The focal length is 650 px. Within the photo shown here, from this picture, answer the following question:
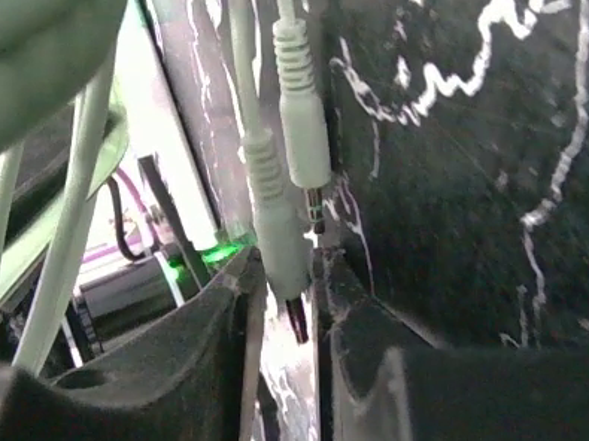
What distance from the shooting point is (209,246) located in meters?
0.280

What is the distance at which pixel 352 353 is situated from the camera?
0.271 ft

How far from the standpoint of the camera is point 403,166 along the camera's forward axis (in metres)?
0.105

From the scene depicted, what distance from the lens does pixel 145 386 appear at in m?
0.070

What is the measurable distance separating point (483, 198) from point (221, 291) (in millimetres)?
47

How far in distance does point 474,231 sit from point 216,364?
41 mm

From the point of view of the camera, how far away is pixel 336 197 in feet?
0.455

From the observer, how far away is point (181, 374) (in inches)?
2.92

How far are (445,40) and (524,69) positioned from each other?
0.048 ft

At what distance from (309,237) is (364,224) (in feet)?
0.110

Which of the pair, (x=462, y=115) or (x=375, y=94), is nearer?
(x=462, y=115)

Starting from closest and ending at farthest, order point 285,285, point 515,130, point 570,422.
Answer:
point 570,422 < point 515,130 < point 285,285

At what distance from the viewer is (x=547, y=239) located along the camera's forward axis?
0.258ft

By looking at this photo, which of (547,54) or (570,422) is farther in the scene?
(547,54)

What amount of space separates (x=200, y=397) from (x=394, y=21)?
0.058m

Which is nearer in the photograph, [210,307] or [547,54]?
[547,54]

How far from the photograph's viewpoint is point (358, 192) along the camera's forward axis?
0.415 feet

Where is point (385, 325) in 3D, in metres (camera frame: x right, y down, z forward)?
(0.013, 0.015, 0.095)

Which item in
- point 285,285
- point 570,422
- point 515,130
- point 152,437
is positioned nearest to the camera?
point 570,422

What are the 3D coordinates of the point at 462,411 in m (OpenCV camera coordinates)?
(0.008, 0.009, 0.032)

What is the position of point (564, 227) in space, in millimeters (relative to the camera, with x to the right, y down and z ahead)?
(32, 1, 75)

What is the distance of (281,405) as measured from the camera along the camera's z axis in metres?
0.317

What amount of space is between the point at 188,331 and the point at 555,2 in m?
0.063
